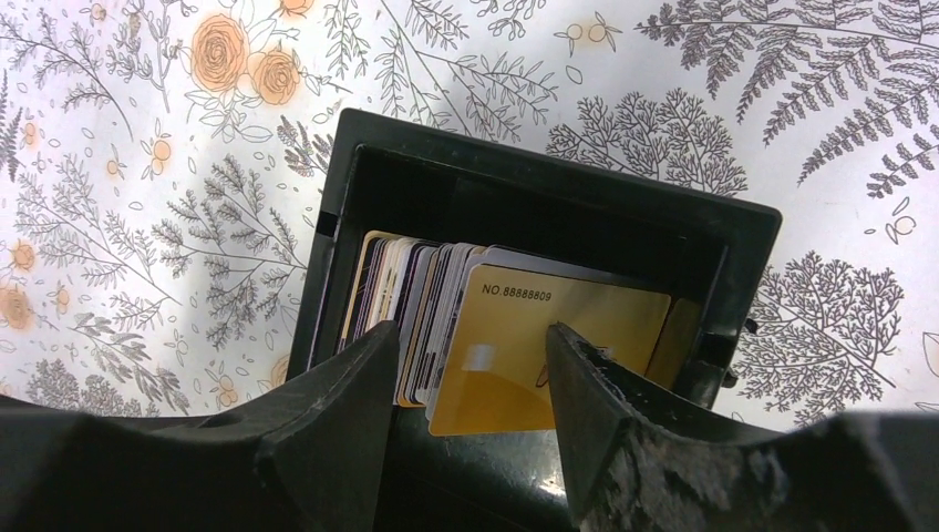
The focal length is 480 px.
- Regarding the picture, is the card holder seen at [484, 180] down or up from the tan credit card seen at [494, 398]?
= up
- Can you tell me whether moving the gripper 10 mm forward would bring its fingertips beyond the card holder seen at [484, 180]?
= No.
